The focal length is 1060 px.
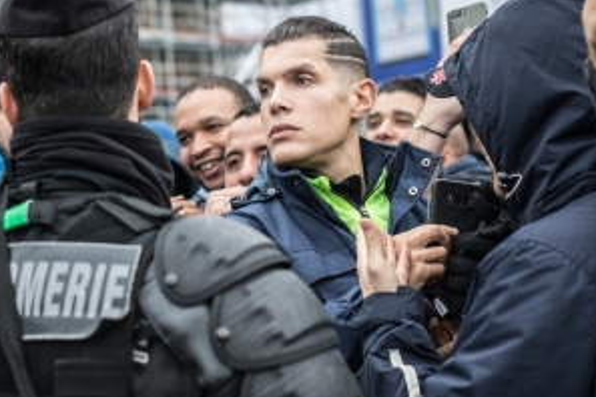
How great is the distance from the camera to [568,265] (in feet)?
5.52

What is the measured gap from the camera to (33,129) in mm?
1700

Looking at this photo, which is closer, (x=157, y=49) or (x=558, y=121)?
(x=558, y=121)

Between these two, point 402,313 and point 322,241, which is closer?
point 402,313

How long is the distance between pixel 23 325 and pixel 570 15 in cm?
106

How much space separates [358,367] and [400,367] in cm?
43

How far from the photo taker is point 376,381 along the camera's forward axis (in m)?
1.91

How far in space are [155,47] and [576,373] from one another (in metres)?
31.1

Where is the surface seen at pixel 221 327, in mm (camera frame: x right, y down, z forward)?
(-107, 181, 1490)

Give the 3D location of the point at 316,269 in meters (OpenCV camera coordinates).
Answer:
(0.04, 0.17, 2.56)

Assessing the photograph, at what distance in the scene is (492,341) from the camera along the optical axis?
1717 millimetres

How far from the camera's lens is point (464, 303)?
6.81 ft

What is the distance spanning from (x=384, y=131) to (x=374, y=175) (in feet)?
4.94

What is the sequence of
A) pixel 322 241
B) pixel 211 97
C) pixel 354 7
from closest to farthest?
pixel 322 241
pixel 211 97
pixel 354 7

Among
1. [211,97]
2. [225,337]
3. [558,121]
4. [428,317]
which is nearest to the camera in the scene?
[225,337]

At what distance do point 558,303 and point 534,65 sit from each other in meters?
0.42

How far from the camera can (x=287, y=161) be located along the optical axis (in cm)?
276

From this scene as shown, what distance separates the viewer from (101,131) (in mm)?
1687

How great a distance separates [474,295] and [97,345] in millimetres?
704

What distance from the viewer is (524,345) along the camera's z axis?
167 cm

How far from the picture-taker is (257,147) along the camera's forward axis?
3626 millimetres

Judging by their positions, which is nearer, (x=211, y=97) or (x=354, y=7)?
(x=211, y=97)

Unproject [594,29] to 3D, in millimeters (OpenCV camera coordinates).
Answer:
(440, -252, 1580)
